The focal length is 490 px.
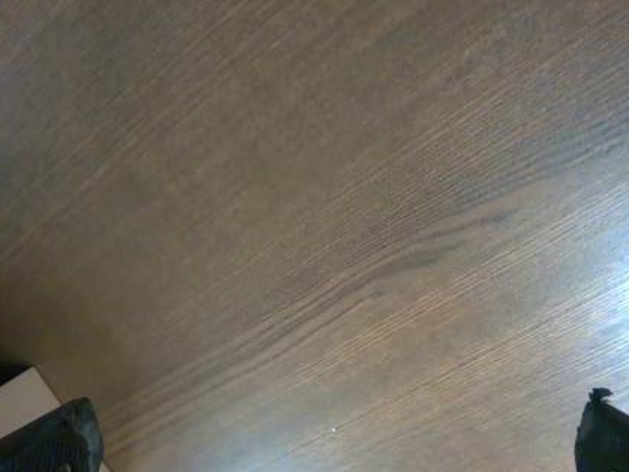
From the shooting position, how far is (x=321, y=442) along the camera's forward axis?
366mm

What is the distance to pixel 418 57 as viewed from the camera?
0.29 metres

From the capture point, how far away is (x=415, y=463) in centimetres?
35.4

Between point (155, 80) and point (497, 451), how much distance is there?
1.150ft

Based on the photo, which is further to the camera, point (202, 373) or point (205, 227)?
point (202, 373)

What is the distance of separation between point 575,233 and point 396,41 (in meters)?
0.16

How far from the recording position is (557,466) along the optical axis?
333 mm

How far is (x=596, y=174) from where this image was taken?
0.933 ft

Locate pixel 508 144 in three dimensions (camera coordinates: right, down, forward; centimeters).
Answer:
(11.9, -5.6, 29.1)

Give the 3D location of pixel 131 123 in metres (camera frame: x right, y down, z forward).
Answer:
(-0.124, -0.076, 0.337)

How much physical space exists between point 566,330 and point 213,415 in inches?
10.49

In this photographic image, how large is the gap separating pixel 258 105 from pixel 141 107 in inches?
3.21

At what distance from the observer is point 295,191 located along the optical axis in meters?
0.33

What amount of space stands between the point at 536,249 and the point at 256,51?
0.711 feet

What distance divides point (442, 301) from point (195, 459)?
0.783 feet

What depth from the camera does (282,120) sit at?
12.44 inches

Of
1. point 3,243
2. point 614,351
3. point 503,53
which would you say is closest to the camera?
point 503,53

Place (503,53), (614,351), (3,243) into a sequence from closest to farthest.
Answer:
(503,53)
(614,351)
(3,243)

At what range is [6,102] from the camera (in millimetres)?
353

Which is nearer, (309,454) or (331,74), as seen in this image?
(331,74)

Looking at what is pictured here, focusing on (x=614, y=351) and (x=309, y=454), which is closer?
(x=614, y=351)

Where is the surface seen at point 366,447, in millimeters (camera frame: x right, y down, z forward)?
(39, 159, 360)

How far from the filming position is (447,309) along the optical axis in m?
0.32
